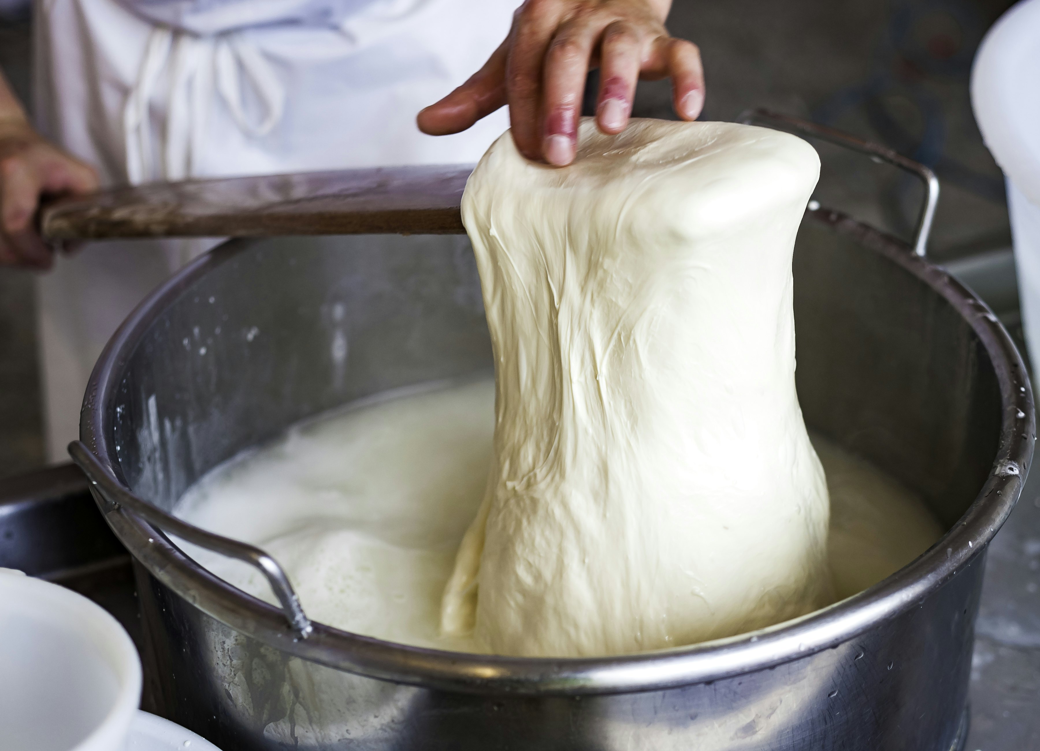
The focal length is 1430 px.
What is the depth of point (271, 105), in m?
1.16
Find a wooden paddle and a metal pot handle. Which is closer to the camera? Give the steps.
Wooden paddle: at (269, 205), depth ≈ 97.9 cm
Metal pot handle: at (193, 535), depth ≈ 70.2 cm
Comparison: 70.2 < 97.9
Closer to the camera: metal pot handle
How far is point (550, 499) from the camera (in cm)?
88.2
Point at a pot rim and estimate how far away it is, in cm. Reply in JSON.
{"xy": [612, 667], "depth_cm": 68.3}
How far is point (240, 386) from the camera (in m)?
1.15
